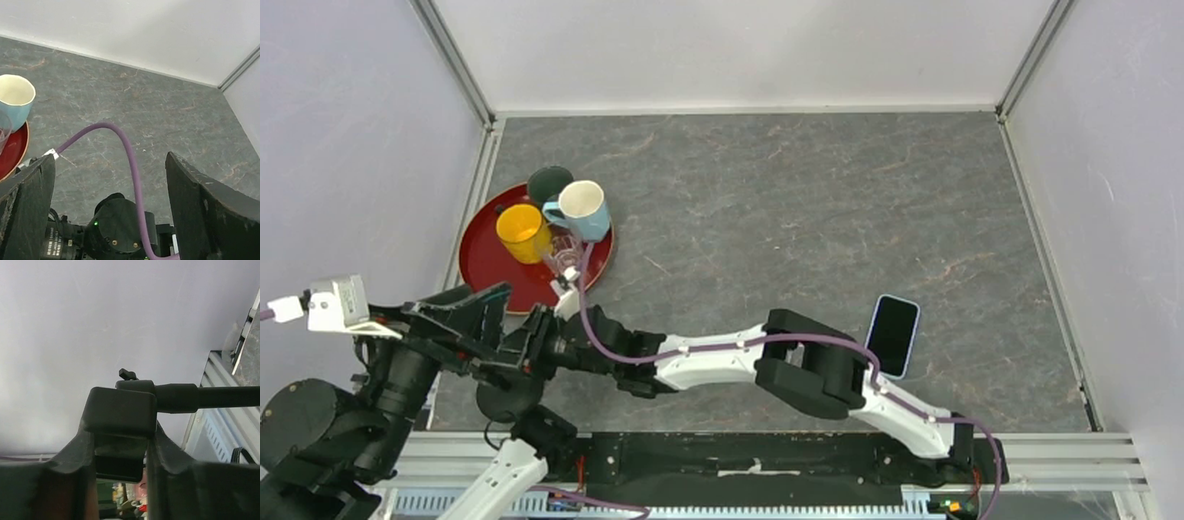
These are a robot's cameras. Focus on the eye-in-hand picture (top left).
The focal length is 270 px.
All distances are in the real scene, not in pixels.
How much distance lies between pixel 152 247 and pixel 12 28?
73.8 cm

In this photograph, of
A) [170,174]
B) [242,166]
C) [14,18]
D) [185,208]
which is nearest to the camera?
[185,208]

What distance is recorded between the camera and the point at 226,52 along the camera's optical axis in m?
1.072

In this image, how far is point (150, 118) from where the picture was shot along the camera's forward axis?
84.4 cm

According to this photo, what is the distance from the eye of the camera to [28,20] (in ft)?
2.497

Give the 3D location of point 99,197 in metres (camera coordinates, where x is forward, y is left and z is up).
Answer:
(0.597, 0.068, -0.147)

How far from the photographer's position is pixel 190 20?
907mm

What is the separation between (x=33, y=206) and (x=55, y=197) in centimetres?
46.9

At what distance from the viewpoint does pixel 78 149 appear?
64.6 centimetres

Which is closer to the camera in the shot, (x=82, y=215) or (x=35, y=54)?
(x=82, y=215)

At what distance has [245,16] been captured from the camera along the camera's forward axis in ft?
3.119

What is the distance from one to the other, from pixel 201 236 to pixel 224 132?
0.955 meters

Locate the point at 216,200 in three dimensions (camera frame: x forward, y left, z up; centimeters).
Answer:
(8.5, -2.6, -2.2)

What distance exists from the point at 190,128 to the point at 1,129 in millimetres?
599

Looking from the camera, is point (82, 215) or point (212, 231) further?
point (82, 215)

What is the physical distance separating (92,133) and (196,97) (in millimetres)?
516

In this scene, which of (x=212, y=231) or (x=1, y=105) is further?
(x=1, y=105)

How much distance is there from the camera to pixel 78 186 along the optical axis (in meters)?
0.587

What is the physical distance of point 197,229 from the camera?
96 millimetres

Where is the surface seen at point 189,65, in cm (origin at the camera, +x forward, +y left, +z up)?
(107.8, -23.3, 25.4)

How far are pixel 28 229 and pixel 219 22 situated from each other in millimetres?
1001

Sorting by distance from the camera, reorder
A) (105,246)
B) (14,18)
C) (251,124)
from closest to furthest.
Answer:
(105,246)
(14,18)
(251,124)

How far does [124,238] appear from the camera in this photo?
0.267m
